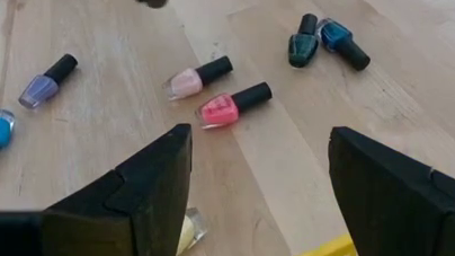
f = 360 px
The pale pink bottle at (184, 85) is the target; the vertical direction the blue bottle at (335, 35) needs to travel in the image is down.
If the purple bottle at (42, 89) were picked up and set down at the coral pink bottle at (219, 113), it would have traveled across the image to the right.
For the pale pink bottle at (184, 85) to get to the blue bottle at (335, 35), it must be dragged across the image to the right.
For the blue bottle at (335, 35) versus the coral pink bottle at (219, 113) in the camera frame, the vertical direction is up.
